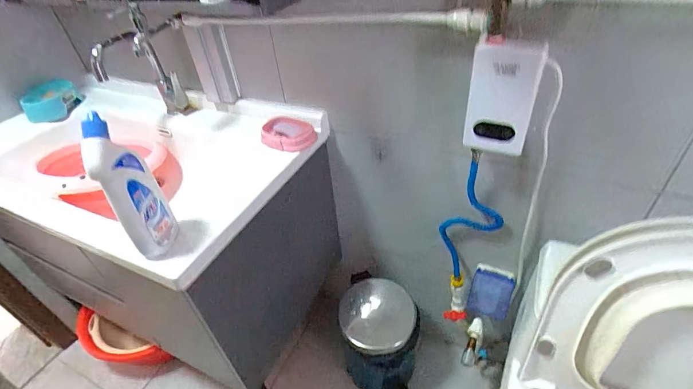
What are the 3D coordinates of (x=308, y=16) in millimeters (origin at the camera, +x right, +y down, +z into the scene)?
(-73, -340, 714)

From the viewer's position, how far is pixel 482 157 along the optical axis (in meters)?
0.72

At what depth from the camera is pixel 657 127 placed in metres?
0.63

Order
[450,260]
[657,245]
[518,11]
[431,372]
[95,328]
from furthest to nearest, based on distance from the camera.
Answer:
[95,328], [431,372], [450,260], [518,11], [657,245]

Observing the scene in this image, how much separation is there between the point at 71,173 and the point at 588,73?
1059mm

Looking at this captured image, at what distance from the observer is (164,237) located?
63.2cm

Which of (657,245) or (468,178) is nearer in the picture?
(657,245)

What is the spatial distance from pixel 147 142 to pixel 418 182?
0.79 metres

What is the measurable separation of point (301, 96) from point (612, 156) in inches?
33.04

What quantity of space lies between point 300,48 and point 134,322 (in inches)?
33.94

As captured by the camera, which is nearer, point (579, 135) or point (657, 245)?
point (657, 245)

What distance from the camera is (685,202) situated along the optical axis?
2.138 ft

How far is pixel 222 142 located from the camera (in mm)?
1017

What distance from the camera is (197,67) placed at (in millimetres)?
1110

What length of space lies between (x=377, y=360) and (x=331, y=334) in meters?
0.16

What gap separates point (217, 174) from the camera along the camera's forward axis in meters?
1.14

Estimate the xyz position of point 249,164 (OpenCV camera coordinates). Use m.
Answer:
(-0.286, -0.089, 1.106)

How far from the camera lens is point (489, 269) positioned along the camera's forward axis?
949 mm

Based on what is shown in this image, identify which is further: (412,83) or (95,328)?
(95,328)

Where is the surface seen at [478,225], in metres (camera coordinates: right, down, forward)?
(0.305, 0.071, 0.863)

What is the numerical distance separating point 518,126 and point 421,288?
1.940ft

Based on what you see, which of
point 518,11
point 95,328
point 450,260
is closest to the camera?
point 518,11

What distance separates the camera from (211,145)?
3.387 feet
